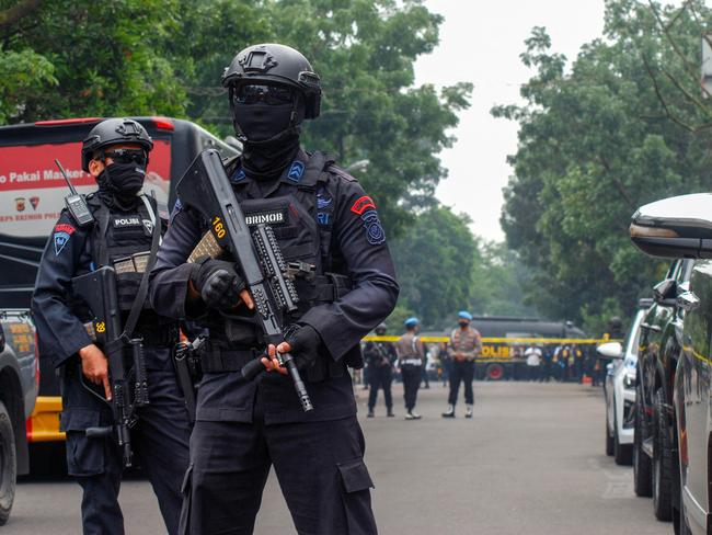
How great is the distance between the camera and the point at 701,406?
16.6ft

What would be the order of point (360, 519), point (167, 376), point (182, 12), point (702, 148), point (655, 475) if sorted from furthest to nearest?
point (702, 148)
point (182, 12)
point (655, 475)
point (167, 376)
point (360, 519)

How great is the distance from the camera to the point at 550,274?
56.4 metres

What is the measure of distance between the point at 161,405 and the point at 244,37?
17.3 meters

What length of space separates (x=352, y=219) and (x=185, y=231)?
0.54 metres

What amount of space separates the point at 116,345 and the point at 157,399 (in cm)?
29

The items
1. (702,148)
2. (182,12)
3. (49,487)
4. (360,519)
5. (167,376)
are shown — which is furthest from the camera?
(702,148)

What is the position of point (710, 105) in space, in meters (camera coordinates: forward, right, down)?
(26.97, 6.36, -2.90)

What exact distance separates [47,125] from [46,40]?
5130mm

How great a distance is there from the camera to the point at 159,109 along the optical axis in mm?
19953

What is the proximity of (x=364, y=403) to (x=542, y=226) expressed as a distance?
16910 mm

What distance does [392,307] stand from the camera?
4305 mm

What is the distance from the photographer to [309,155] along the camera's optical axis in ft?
15.0

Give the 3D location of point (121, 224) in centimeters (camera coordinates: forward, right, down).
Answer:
(632, -99, -18)

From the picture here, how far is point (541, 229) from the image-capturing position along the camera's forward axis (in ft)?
165

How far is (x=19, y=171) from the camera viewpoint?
514 inches

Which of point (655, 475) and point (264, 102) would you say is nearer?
point (264, 102)

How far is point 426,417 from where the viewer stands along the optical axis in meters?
26.4

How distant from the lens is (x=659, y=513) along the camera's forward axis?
951 centimetres

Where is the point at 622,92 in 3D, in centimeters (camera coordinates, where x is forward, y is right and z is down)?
(3959, 703, -460)

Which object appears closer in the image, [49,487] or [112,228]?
[112,228]

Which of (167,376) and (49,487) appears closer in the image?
(167,376)

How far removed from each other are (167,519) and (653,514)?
497cm
